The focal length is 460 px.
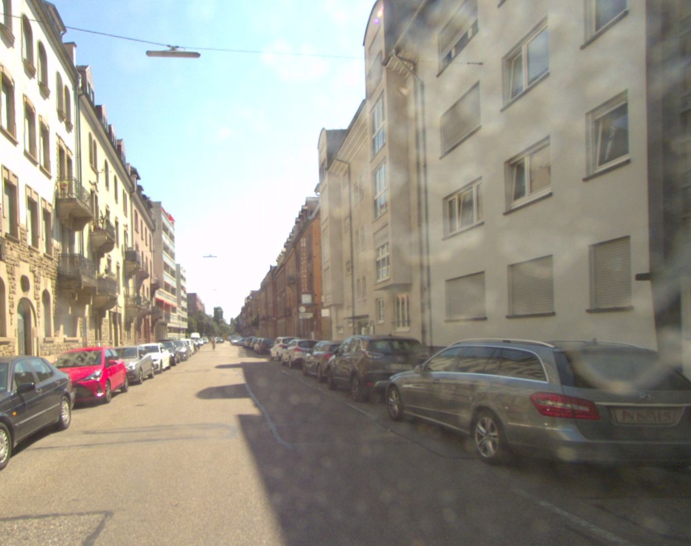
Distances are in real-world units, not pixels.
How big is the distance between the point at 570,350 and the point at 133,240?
36.7m

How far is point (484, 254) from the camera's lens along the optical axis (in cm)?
1501

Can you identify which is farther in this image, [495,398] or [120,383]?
[120,383]

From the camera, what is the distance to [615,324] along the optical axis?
34.9 feet

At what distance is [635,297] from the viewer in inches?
404

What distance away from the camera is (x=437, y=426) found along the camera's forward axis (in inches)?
273

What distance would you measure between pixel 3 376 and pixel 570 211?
11.9 m

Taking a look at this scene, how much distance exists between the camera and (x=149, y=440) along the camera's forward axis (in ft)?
22.5

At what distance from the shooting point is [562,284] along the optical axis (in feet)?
39.6

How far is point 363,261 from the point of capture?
2679 cm

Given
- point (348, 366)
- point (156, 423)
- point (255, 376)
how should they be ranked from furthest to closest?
point (255, 376) > point (348, 366) > point (156, 423)

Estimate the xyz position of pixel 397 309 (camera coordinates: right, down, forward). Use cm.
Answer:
(202, 170, 2184)

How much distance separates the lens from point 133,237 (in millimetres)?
39071

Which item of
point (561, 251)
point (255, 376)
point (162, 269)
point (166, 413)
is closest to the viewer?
point (166, 413)

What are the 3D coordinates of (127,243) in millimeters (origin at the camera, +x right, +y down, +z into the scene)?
(-18211, -2699, 36210)

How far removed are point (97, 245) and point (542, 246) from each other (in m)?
22.5

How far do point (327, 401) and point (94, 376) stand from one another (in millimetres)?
5921

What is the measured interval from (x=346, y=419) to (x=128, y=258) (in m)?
31.5

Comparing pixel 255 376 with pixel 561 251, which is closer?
pixel 561 251

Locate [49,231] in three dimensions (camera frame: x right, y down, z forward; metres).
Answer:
(-12.86, -1.96, 18.20)

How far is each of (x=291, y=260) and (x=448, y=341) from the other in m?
43.3

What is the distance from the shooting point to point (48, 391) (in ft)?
21.8

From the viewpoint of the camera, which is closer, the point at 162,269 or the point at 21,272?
the point at 21,272
